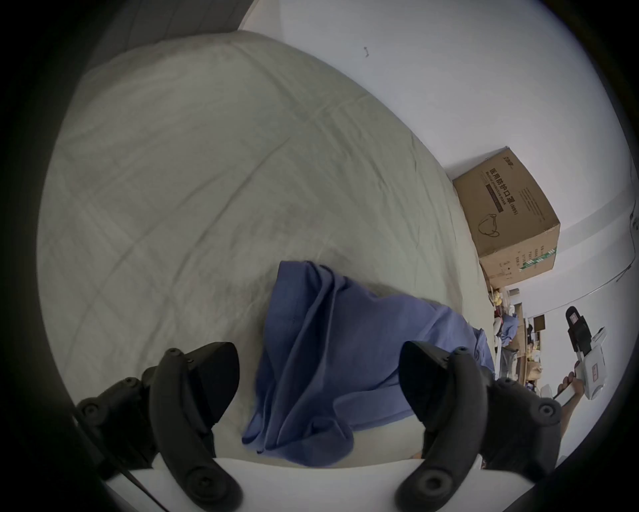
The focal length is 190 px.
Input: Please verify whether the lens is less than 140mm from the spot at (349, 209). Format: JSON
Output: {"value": false}
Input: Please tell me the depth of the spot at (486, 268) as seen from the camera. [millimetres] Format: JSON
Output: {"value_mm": 746}
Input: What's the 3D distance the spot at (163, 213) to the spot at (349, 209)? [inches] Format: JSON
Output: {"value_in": 6.6}
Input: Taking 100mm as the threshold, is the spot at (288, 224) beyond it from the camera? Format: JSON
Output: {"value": true}
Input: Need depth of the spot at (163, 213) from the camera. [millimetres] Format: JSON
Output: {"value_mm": 90}
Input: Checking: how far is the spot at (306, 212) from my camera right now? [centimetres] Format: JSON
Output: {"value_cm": 15.7}
